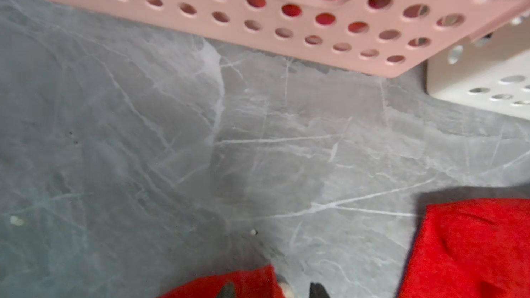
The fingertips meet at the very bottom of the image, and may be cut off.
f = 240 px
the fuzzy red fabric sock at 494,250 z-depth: 5.0 in.
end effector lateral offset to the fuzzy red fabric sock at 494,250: 4.6 in right.
